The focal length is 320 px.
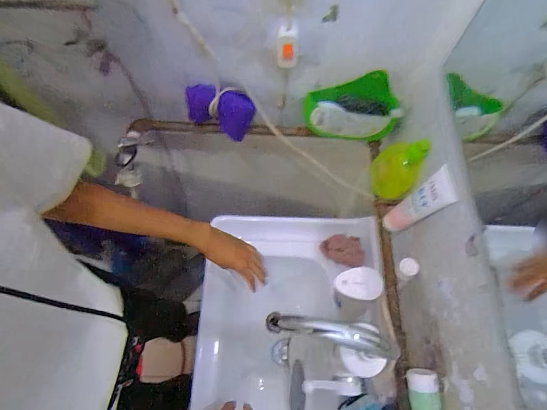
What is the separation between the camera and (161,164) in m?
0.925

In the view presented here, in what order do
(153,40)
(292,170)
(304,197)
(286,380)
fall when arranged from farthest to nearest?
(304,197), (292,170), (286,380), (153,40)

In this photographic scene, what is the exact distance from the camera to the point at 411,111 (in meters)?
0.613

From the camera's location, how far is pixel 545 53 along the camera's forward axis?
554 mm

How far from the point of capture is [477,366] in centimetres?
39.7

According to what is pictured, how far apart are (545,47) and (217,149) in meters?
0.701

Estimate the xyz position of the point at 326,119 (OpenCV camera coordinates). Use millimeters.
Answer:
(106, -171, 642)

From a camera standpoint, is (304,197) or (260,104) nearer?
(260,104)

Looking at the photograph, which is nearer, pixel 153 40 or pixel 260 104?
pixel 153 40

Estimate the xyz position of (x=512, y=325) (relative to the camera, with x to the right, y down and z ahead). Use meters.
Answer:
(0.496, 0.249, 0.666)

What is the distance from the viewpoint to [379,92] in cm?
63.9

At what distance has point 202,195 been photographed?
106.8 cm

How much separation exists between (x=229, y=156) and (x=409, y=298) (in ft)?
1.875

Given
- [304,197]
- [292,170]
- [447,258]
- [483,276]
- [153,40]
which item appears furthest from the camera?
[304,197]

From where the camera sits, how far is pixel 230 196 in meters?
1.083

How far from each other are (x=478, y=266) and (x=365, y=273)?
0.203 metres

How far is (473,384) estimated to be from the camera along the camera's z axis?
0.402m

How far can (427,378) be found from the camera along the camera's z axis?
47.6cm

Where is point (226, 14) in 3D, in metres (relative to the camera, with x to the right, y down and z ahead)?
(-0.077, -0.312, 0.526)

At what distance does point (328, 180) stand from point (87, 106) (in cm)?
66.9

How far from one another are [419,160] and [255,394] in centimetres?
64.0

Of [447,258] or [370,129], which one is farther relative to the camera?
[370,129]

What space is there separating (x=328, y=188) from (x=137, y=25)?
2.327 ft
